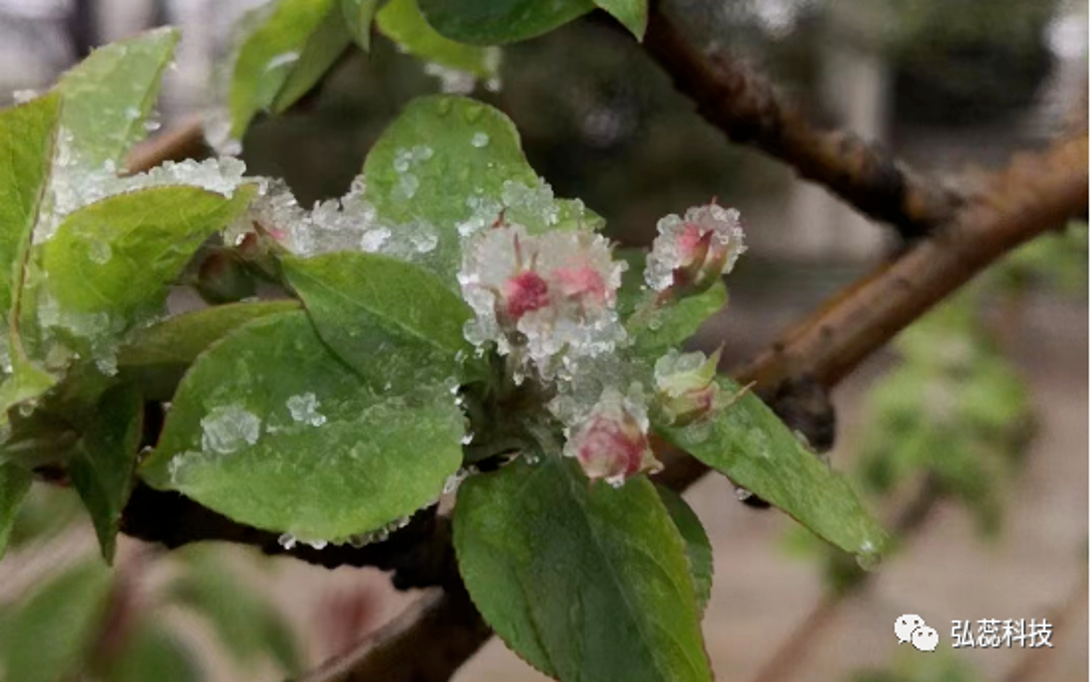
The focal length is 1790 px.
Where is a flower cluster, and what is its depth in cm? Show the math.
Pixel: (590, 332)
Endpoints: (483, 225), (701, 421)
Span in the image = √((701 - 483)² + (421 - 225)²) = 293 px
Actual span ≈ 3.8 cm
Depth = focal length · actual span / span in the image = 1790 · 3.8 / 293 = 23.2 cm
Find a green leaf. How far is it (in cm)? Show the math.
Pixel: (300, 439)
Endpoints: (169, 415), (459, 462)
Span in the image = √((459 - 169)² + (462 - 415)²) = 294 px
Actual span ≈ 3.8 cm
Depth = focal length · actual span / span in the image = 1790 · 3.8 / 294 = 23.1 cm
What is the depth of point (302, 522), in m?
0.222
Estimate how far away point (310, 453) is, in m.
0.230
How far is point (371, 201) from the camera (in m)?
0.272
